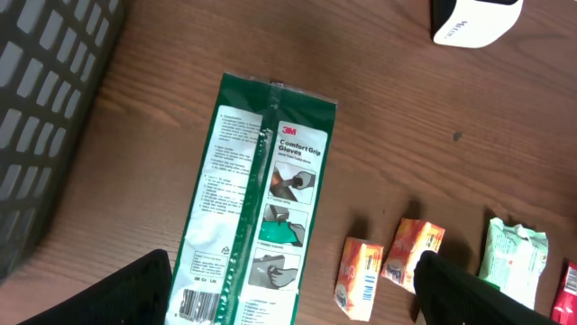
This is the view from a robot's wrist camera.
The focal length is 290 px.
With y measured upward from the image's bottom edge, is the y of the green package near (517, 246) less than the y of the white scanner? yes
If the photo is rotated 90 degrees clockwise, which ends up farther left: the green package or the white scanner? the green package
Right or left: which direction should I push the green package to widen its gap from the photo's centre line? right
